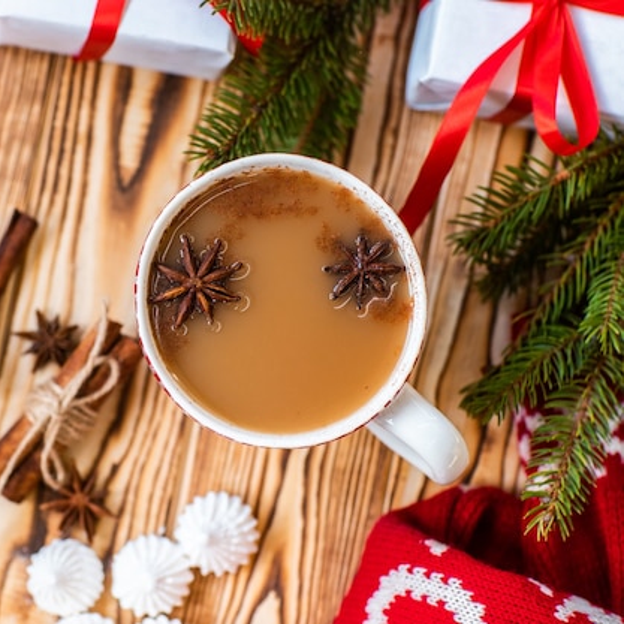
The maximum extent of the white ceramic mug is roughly 119 mm.
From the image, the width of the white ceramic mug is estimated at 79 mm.
